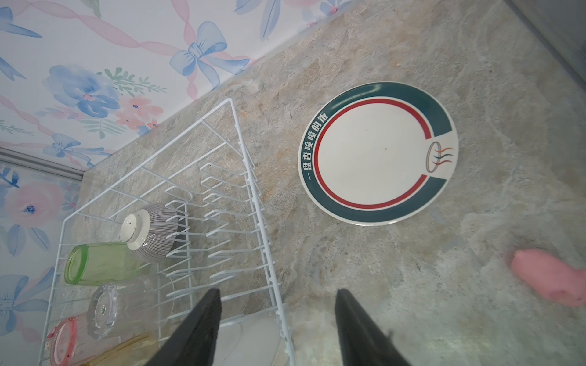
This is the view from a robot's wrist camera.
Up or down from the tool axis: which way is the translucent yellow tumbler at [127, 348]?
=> down
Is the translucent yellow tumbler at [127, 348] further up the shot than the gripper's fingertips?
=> no
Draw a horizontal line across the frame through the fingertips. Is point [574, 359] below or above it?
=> below
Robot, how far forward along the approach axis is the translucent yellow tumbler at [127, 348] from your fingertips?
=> 12 centimeters
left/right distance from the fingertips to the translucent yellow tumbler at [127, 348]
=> left by 24 centimeters
